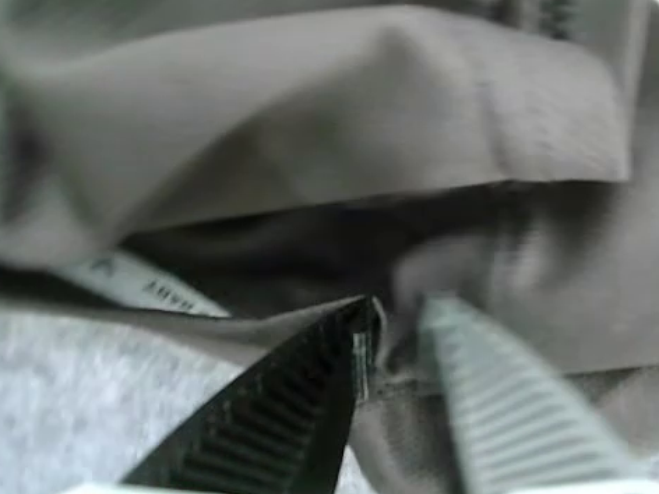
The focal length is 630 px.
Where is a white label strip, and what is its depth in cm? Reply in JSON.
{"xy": [117, 277], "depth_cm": 13.9}
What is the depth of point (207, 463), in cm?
8.4
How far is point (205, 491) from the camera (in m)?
0.081
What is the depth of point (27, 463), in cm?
15.5
